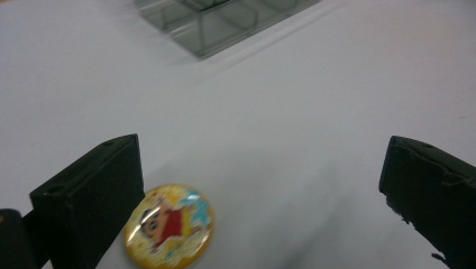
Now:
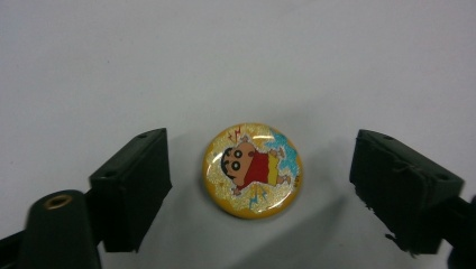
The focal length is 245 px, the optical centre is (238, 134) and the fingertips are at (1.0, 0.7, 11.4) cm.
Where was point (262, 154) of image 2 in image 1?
[176, 211]
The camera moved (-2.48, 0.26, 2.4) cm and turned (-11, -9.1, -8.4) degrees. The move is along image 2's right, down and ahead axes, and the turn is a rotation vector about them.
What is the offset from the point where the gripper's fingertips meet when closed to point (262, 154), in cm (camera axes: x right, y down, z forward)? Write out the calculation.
In image 1: (176, 211)
Lens distortion: small
With the camera's turn undone = (176, 211) rotated by (11, 9.1, 8.4) degrees = (211, 154)
Disparity in x = 211 - 262 = -51 px
Pixels from centre = 211 - 238 = -27 px
Depth = (focal length * move right - pixels from centre * move ahead) / disparity = (245 * (-2.48) - (-27) * 2.4) / (-51) = (-607.6 - (-64.8)) / (-51) = -542.8 / (-51) = 10.6 cm
Right of the camera = (x - centre x) * depth / focal length = (262 - 238) * 10.6 / 245 = 1.0 cm
Down from the camera = (y - centre y) * depth / focal length = (154 - 134) * 10.6 / 245 = 0.9 cm
Offset = (right, down, depth) - fingertips = (1.0, 0.9, 10.6) - (1.0, 0.7, 11.4) = (0.0, 0.2, -0.8) cm
Between the fingers? yes
